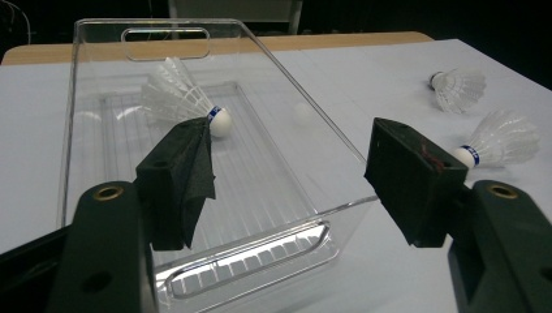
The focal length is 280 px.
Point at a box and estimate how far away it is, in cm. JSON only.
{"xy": [319, 184], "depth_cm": 22.5}
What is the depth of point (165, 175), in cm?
7.3
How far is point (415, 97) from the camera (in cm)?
41.0
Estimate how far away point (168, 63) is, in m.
0.251
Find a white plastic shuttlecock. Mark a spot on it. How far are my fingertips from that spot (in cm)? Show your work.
Where the fingertips would meet: pixel (289, 144), depth: about 10.8 cm
White plastic shuttlecock: pixel (503, 142), depth: about 28.5 cm
Forward = object depth - fingertip depth = 28.5 - 10.8 = 17.7 cm
Right of the fingertips: about 22.6 cm
Down from the fingertips: about -1.0 cm
Total distance = sqrt(forward^2 + right^2 + down^2) = sqrt(17.7^2 + 22.6^2 + (-1.0)^2) = 28.7 cm
